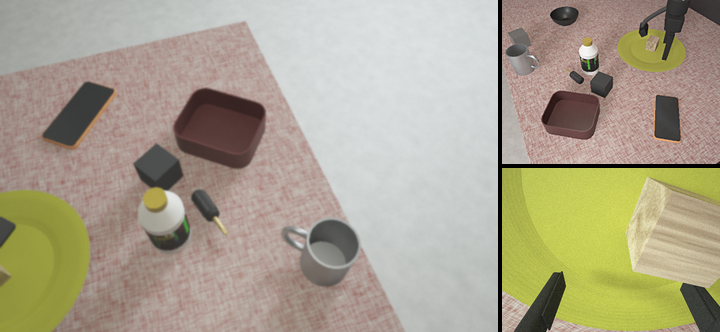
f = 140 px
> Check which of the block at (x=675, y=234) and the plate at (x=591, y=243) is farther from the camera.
I'd go with the plate.
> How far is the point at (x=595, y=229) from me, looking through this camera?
About 3.9 inches from the camera.
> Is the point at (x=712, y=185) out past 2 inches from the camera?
yep
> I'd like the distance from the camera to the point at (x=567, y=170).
Roughly 3.1 inches.
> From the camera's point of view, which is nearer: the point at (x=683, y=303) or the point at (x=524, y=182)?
It looks like the point at (x=524, y=182) is nearer.
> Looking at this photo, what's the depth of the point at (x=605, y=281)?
Maybe 5.0 inches.
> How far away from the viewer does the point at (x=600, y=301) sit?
I'd estimate 5.3 inches.
